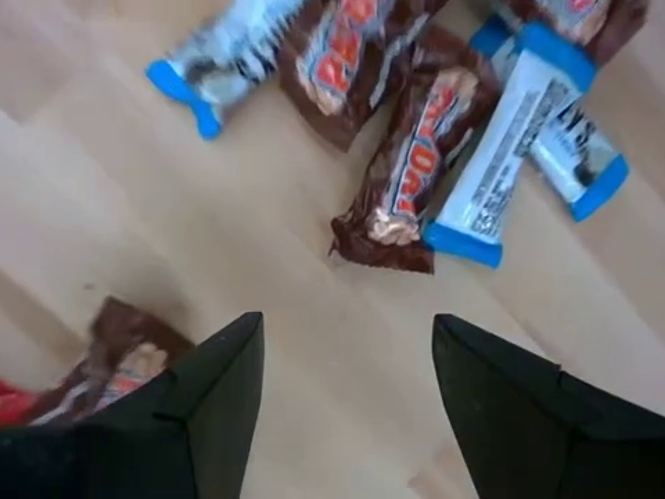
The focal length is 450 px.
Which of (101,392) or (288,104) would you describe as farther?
(288,104)

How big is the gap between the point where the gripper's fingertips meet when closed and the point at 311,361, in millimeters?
85

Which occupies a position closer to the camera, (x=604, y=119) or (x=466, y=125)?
(x=466, y=125)

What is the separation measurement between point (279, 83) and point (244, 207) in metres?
0.051

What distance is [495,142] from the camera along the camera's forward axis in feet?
0.563

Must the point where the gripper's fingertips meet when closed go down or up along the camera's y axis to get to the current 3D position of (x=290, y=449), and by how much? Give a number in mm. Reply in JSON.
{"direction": "down", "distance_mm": 65}

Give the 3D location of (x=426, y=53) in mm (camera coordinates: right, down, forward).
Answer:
(36, -76, 175)

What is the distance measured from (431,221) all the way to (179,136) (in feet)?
0.343

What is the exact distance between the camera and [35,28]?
158mm

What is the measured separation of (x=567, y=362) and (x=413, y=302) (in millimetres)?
83

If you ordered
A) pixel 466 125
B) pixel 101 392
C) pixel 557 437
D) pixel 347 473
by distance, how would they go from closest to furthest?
pixel 557 437
pixel 101 392
pixel 466 125
pixel 347 473

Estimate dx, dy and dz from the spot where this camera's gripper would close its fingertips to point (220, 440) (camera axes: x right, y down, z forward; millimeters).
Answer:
(-22, 10, -41)

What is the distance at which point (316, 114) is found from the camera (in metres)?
0.164

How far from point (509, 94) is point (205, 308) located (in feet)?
0.465

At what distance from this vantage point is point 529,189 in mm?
202

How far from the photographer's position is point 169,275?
174 millimetres

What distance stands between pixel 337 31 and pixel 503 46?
75 millimetres

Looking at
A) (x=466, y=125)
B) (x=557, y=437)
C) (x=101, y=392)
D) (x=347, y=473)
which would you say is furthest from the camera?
(x=347, y=473)

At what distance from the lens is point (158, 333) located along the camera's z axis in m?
0.163

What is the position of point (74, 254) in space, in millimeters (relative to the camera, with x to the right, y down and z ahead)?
(-99, 2, 166)

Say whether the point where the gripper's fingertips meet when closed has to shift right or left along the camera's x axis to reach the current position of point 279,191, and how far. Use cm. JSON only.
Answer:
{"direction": "left", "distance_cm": 2.6}

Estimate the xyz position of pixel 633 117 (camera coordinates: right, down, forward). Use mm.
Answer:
(137, -60, 210)

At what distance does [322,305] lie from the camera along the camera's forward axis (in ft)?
0.616

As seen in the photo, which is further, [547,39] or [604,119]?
[604,119]

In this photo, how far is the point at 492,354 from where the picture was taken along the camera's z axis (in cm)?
8.3

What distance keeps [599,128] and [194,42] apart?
0.582 feet

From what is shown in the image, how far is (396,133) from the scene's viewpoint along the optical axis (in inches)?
6.58
